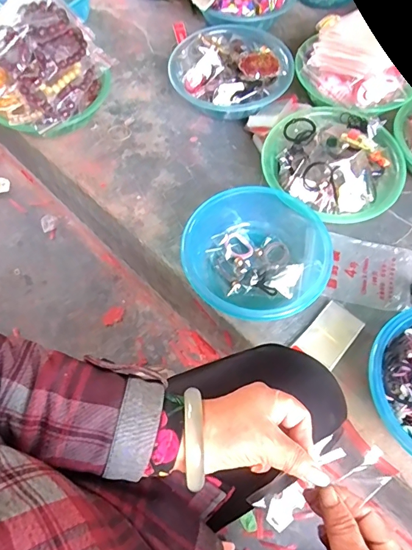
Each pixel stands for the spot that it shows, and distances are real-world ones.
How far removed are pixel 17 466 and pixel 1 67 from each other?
0.713 m

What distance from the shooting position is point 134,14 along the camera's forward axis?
99.8cm

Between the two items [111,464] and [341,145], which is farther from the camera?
[341,145]

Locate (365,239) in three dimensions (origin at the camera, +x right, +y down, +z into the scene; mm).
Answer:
(275, -61, 724)

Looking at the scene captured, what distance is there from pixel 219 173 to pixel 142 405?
22.08 inches

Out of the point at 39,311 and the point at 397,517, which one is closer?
the point at 397,517

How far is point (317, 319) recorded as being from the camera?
65.6 centimetres

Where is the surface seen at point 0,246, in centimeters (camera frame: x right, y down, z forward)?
(-45.7, -6.3, 93.0)

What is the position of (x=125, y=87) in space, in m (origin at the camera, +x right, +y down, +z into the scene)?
(-0.169, -0.392, 0.875)

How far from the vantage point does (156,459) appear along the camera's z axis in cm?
30.6

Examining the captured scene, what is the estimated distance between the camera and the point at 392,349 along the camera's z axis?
22.05 inches

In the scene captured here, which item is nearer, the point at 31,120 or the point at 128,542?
the point at 128,542

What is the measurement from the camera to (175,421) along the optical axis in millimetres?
310

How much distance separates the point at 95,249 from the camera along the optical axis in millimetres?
934

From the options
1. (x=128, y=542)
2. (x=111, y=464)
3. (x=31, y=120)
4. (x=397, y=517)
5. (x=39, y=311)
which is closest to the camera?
(x=128, y=542)

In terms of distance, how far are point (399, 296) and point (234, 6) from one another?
26.90 inches

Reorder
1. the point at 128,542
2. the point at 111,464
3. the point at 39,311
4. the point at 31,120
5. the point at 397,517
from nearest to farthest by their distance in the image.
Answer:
the point at 128,542
the point at 111,464
the point at 397,517
the point at 31,120
the point at 39,311

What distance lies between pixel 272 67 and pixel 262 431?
70.6 cm

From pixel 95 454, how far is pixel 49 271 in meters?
0.668

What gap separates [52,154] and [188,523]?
696 mm

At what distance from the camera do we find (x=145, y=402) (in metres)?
0.314

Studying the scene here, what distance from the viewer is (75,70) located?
0.725 metres

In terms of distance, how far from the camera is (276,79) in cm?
80.6
